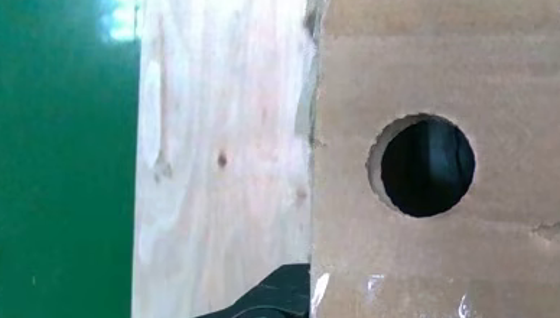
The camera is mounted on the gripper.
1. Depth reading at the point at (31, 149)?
0.494 metres
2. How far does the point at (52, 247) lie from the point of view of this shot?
0.486 metres
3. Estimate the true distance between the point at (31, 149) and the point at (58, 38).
0.081 metres
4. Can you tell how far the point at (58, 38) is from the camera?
0.486 metres
